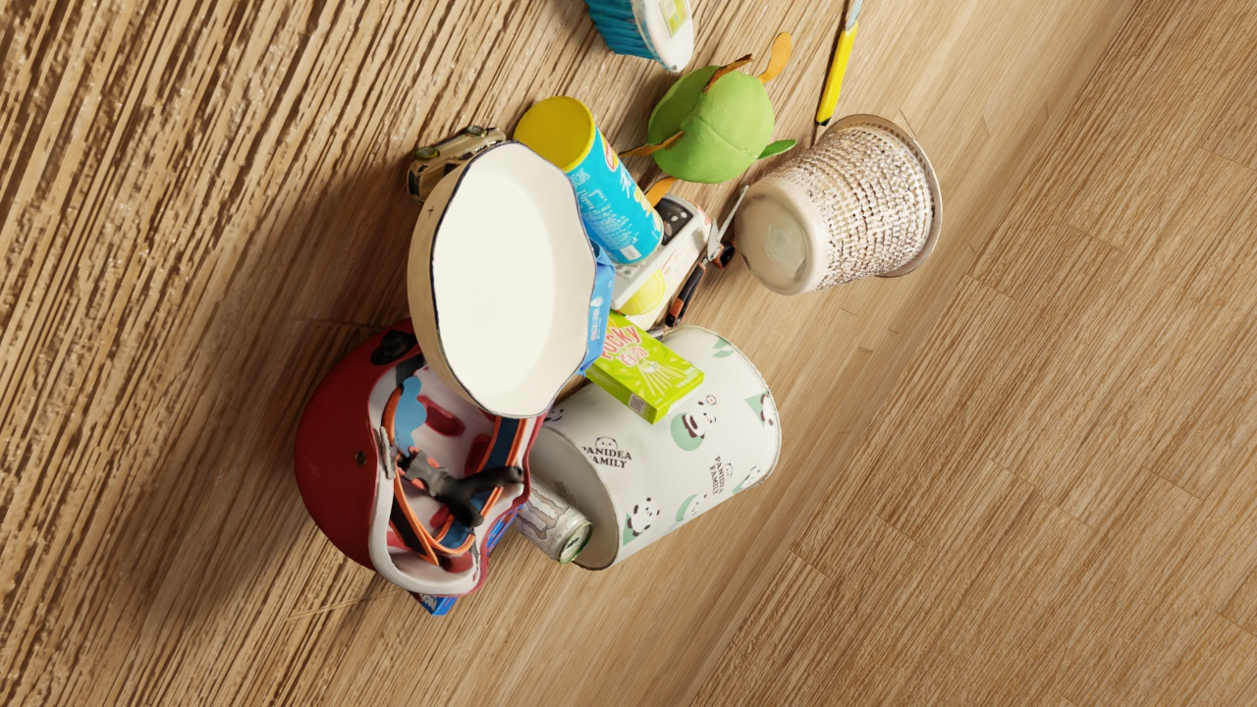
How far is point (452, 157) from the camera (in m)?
0.67
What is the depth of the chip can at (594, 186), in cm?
82.3
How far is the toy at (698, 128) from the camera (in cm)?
90.9
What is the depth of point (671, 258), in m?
1.05
